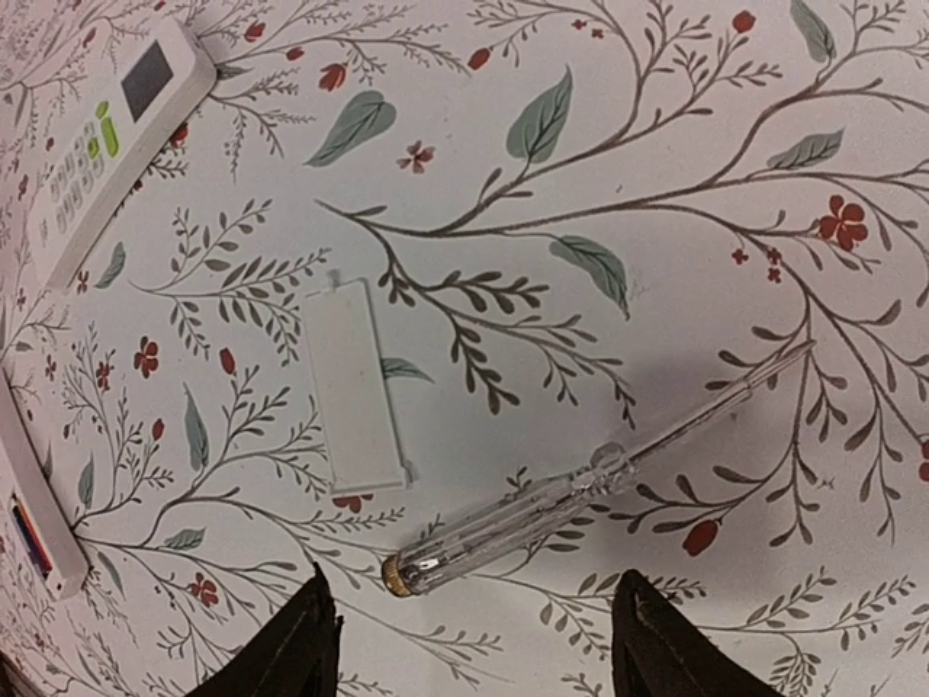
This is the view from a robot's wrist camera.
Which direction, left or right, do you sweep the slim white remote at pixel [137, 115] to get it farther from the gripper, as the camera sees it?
left
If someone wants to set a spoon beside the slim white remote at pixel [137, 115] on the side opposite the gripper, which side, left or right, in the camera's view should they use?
left
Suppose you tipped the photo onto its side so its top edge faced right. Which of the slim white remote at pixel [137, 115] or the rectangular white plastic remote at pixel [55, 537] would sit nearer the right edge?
the slim white remote
